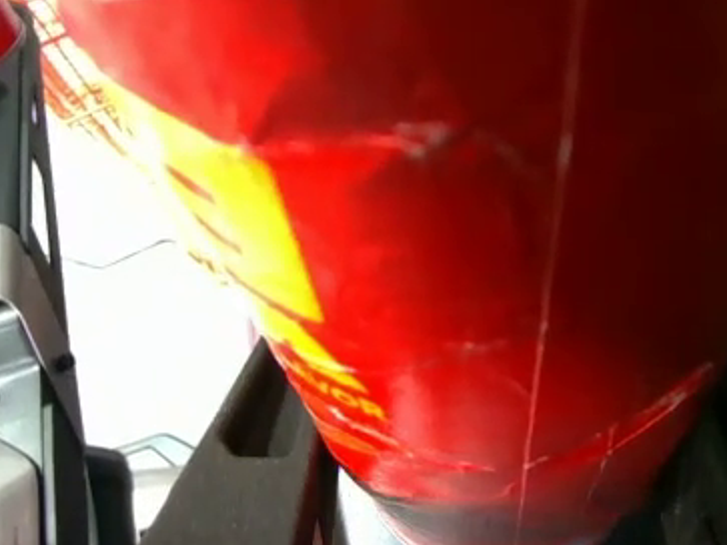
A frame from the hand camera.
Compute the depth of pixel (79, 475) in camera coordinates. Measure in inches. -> 13.9 inches.
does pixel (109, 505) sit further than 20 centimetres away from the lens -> Yep.
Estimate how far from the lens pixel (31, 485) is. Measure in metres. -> 0.328 metres.
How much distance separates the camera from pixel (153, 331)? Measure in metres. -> 1.228 metres.
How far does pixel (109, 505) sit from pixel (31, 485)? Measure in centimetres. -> 6.7 centimetres.
